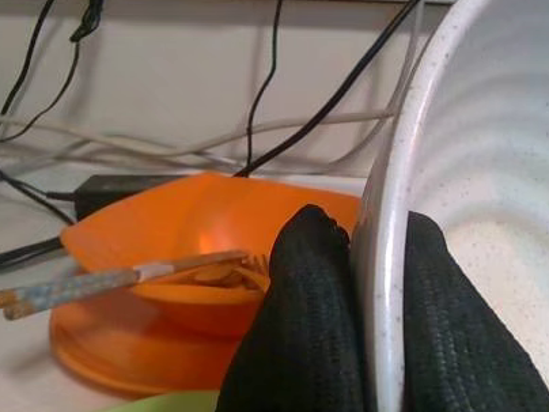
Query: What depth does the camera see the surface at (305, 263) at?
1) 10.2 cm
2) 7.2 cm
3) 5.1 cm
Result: 2
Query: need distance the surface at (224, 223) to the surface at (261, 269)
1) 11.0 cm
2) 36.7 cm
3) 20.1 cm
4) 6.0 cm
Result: 4
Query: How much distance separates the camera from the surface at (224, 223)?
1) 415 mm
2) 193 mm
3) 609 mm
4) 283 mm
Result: 1
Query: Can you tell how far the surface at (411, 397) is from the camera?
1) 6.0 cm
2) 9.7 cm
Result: 1
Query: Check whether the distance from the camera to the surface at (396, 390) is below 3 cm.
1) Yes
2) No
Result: 2
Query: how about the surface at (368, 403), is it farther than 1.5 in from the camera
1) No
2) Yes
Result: 2
